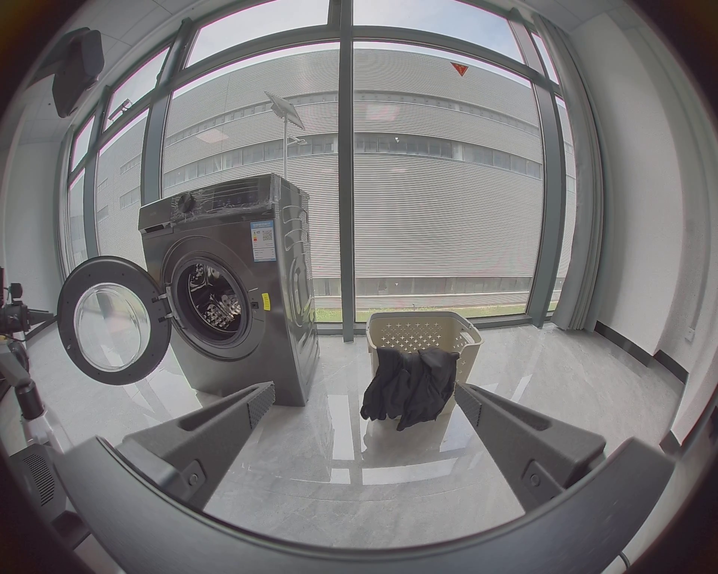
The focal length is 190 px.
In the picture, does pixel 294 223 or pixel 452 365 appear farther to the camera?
pixel 294 223

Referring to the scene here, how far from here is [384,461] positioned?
490 mm

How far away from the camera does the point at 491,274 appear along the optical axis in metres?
1.212

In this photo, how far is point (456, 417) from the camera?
62.2 centimetres

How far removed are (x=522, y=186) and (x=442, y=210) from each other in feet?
2.259

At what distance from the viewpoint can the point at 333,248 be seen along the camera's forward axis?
3.724 ft

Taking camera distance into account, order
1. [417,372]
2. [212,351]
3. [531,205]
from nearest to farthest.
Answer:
[417,372]
[212,351]
[531,205]

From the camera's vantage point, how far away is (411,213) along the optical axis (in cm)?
107.8

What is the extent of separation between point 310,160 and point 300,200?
50.1 cm

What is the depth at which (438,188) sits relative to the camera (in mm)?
1033

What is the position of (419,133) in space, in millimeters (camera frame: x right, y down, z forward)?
(346, -883, 918)

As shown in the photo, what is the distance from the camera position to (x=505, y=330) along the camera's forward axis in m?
1.197

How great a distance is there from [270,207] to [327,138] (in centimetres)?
81.5

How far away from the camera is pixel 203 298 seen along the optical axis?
2.247 feet

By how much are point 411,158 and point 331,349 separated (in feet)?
3.963

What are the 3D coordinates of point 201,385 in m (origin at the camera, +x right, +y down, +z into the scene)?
(-0.719, 0.450, 0.669)

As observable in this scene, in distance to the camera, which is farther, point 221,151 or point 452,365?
point 221,151

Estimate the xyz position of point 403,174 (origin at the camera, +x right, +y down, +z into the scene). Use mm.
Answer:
(254, -645, 1008)

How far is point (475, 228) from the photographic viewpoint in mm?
1109

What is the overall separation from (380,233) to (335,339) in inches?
27.86

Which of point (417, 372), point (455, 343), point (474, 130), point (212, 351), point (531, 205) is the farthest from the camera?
point (531, 205)

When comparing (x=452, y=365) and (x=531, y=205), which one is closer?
(x=452, y=365)

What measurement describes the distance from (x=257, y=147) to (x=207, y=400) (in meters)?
1.401
